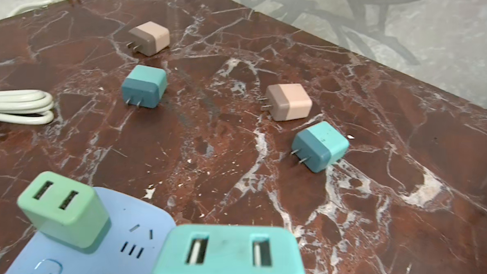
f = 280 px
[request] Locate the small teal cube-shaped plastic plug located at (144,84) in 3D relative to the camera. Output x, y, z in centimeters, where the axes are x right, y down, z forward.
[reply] (-10.6, -6.5, 32.5)
